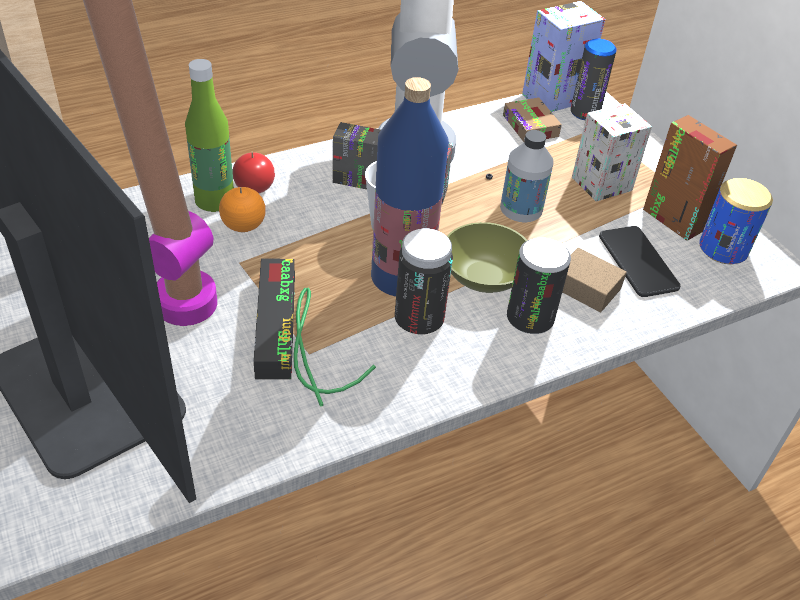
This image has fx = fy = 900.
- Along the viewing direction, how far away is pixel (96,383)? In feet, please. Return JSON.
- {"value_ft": 3.6}
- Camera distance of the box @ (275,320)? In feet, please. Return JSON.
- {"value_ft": 3.8}
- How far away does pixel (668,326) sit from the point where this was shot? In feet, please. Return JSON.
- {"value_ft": 4.1}
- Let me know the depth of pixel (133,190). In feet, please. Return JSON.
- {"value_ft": 4.5}
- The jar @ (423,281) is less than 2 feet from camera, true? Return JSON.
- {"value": false}
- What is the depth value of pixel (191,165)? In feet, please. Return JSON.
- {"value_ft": 4.3}
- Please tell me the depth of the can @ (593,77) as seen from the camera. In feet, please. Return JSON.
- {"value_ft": 5.0}
